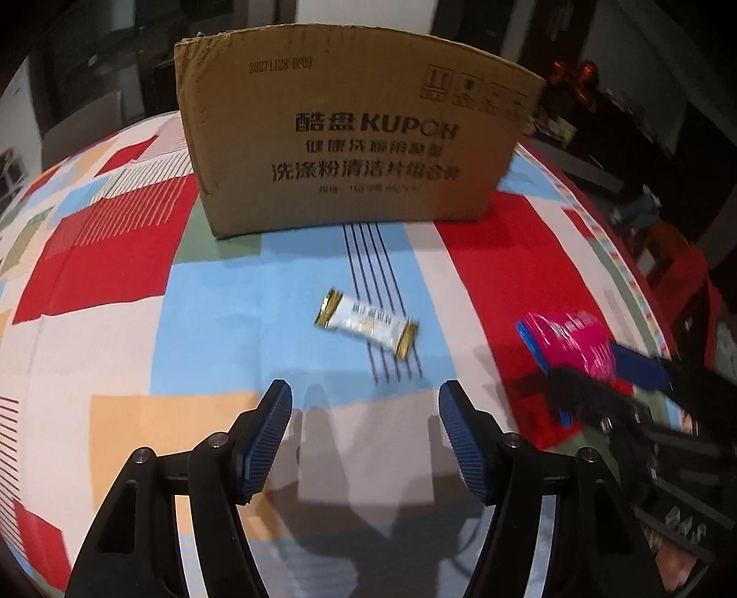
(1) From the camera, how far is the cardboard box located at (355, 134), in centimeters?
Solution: 14.6 centimeters from the camera.
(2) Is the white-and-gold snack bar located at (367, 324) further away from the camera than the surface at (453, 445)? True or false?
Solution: true
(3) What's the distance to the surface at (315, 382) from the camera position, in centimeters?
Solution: About 14.9 centimeters from the camera.
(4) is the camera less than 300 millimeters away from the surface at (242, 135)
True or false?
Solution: true
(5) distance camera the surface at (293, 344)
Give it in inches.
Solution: It's about 6.2 inches away.
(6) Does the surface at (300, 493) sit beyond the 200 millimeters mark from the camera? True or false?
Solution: false
